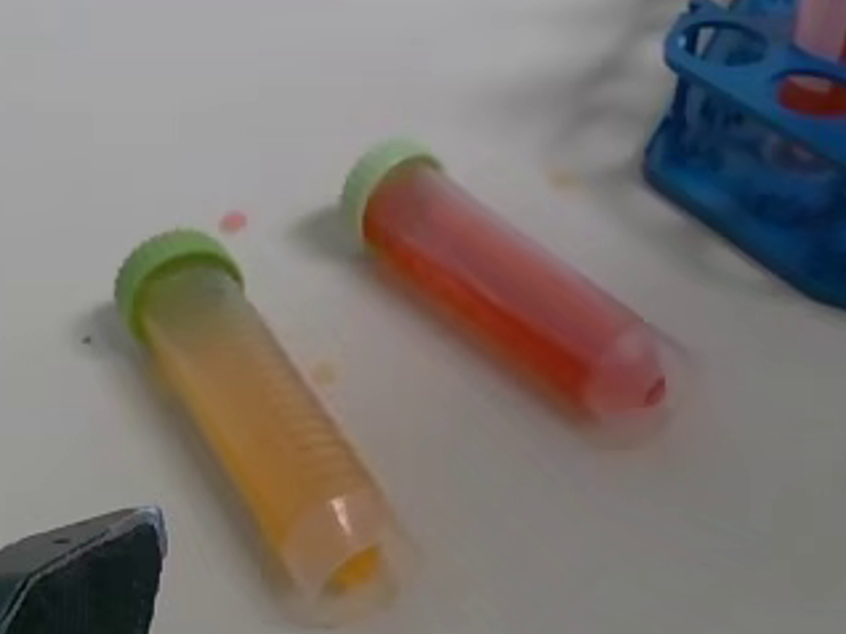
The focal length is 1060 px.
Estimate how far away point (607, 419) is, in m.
0.264
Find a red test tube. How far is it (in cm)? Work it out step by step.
Pixel: (533, 310)
Edge pixels: (471, 334), (540, 246)
Apparent span = √((540 − 471)² + (334 − 246)²) = 112 px
Real span ≈ 2.9 cm
Distance = focal length × real span ÷ apparent span = 1060 × 2.9 ÷ 112 = 27.4 cm
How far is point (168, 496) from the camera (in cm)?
24.4
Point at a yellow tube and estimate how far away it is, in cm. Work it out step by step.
Pixel: (309, 491)
Edge pixels: (214, 453), (312, 393)
Apparent span = √((312 − 214)² + (453 − 393)²) = 115 px
Real span ≈ 2.7 cm
Distance = focal length × real span ÷ apparent span = 1060 × 2.7 ÷ 115 = 24.9 cm
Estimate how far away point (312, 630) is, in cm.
22.0
